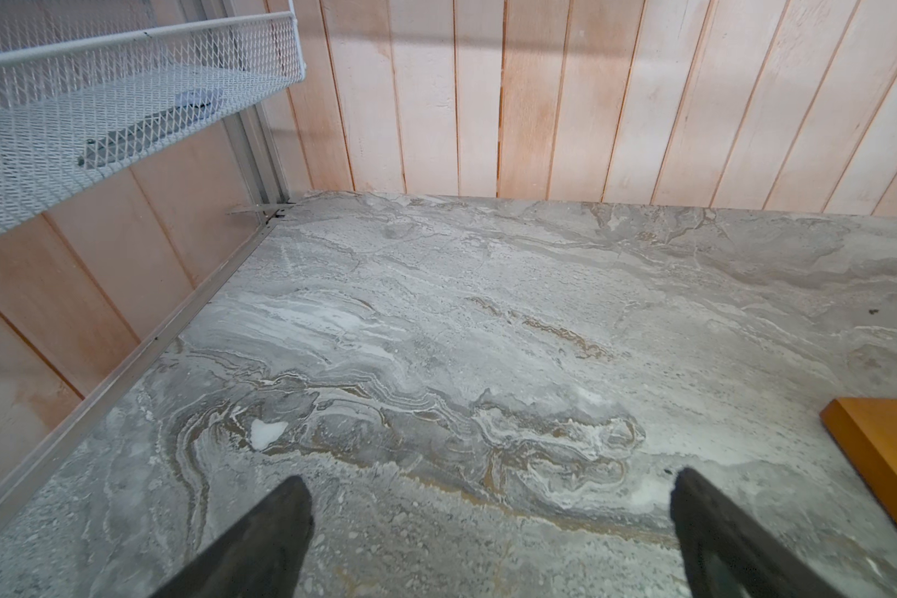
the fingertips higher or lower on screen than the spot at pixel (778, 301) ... lower
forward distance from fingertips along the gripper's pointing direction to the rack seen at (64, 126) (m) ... 0.126
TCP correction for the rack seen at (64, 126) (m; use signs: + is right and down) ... [-0.204, -0.070]
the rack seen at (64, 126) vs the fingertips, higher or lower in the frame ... higher
